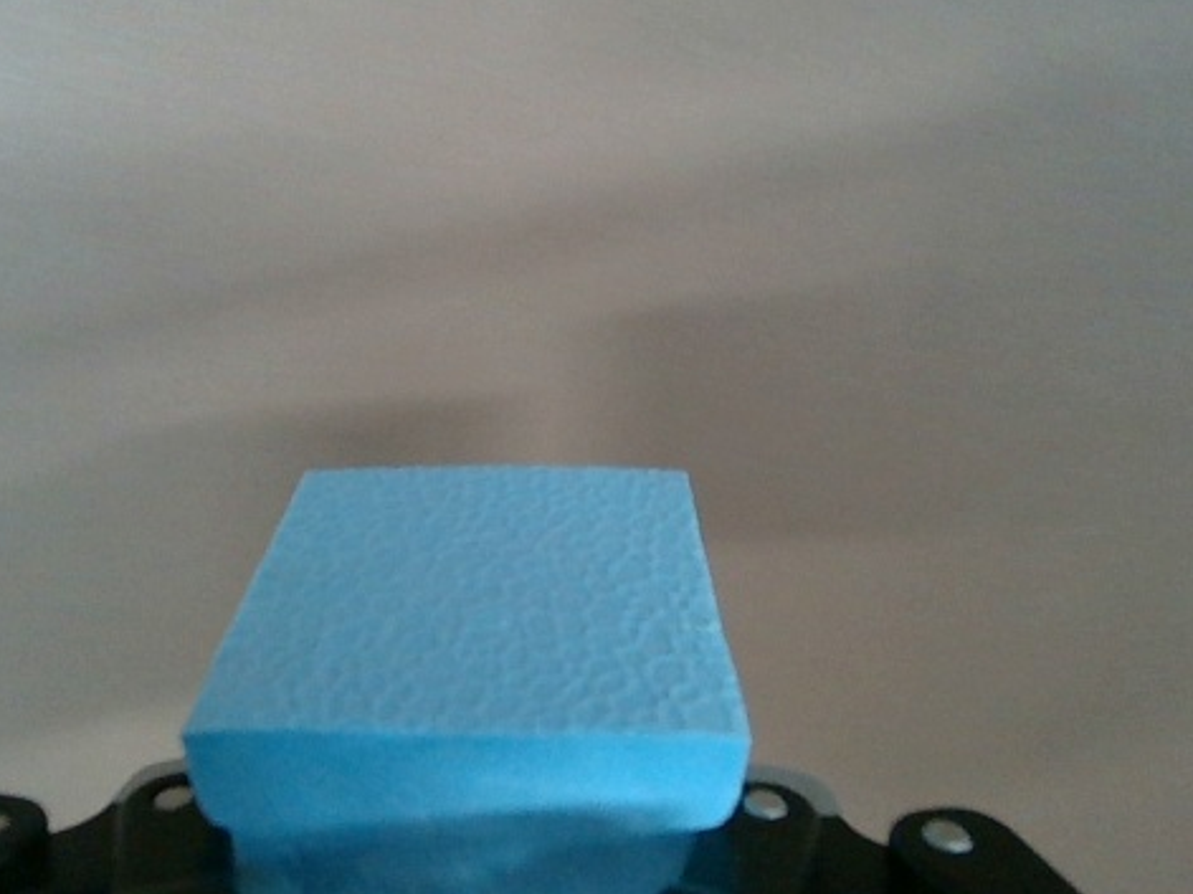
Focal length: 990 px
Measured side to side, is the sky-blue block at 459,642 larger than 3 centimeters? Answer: Yes.
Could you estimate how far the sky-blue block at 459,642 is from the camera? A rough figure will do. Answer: 5 inches.
